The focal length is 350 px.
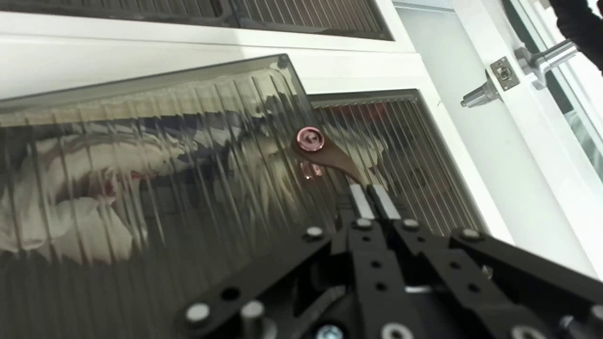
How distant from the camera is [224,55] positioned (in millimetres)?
272

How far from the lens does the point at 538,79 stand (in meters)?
0.619

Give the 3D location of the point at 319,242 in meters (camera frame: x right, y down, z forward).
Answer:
(0.006, 0.024, 0.114)

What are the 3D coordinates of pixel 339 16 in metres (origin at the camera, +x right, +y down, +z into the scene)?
(0.042, -0.169, 0.383)

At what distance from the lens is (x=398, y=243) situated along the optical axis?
0.121m

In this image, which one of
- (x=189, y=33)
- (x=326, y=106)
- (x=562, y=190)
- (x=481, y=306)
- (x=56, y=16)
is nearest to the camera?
(x=481, y=306)

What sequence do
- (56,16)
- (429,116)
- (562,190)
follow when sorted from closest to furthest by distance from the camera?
(56,16) < (429,116) < (562,190)

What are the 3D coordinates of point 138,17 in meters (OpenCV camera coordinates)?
(-0.118, -0.109, 0.249)

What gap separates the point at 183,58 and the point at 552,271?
0.807 ft

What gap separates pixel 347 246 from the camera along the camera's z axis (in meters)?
0.122

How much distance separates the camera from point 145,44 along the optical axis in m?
0.240

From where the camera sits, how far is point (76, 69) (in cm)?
21.2

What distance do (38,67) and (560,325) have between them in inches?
10.61

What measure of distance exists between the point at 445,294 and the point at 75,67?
23.4cm

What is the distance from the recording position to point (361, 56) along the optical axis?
36.3 centimetres

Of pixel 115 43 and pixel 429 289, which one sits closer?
pixel 429 289

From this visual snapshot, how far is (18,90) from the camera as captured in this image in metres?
0.193

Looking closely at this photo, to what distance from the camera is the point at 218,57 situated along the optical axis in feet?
0.881

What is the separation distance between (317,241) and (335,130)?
0.689 feet

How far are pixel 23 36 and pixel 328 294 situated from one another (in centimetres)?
22.6

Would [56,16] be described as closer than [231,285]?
No
